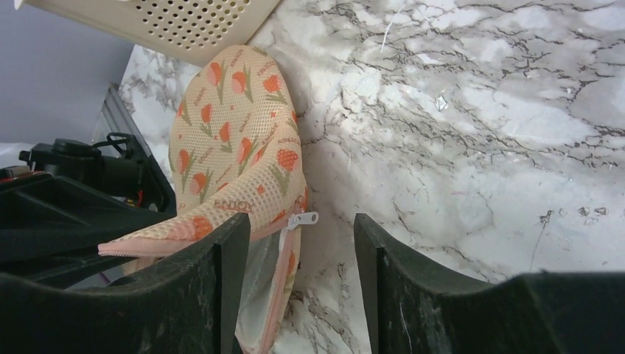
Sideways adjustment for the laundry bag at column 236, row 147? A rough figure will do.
64 mm left
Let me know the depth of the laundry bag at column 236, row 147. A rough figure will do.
295 mm
